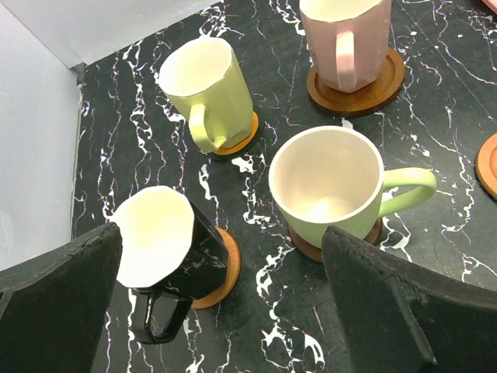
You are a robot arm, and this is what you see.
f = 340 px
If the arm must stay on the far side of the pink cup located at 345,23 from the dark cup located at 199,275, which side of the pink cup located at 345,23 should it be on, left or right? right
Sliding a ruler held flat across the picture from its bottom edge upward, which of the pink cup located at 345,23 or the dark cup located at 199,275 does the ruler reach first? the dark cup
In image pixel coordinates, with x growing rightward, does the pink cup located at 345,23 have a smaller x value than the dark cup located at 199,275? no
